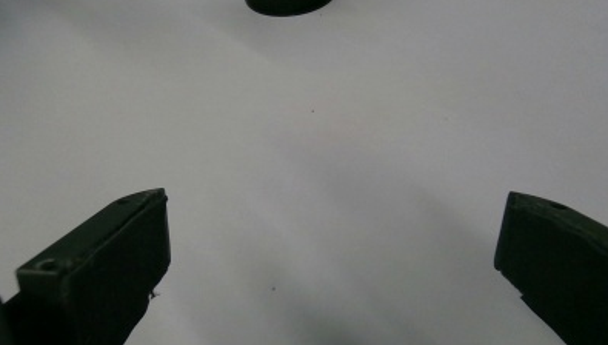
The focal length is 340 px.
Query: What distance is the surface at (62, 125) from the camera at? A rough figure will do.
Result: 9 inches.
Query: depth of the surface at (10, 120)
A rough figure will do.
Result: 9 inches.
Query: Compute the depth difference, the surface at (470, 59) minus the surface at (270, 213). A rough figure will do.
Result: 2 inches.
